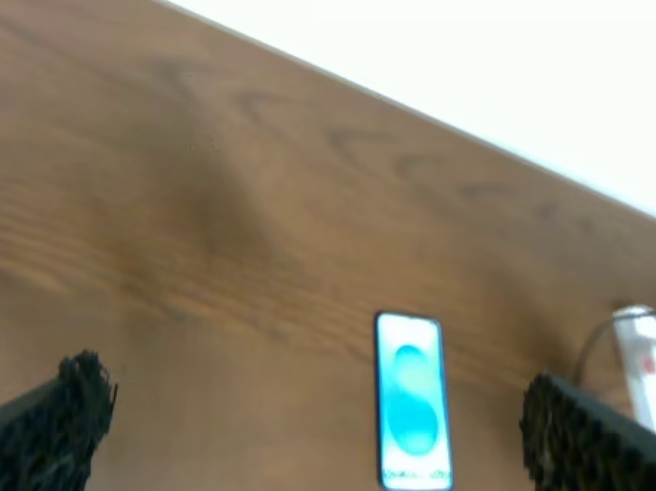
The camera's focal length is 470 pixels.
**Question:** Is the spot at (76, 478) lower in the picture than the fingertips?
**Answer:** yes

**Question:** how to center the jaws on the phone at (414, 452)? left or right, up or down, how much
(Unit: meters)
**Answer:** right 0.089 m and down 0.294 m

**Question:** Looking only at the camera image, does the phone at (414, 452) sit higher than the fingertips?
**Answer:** no

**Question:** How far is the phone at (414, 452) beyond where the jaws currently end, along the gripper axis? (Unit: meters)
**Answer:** ~0.222 m

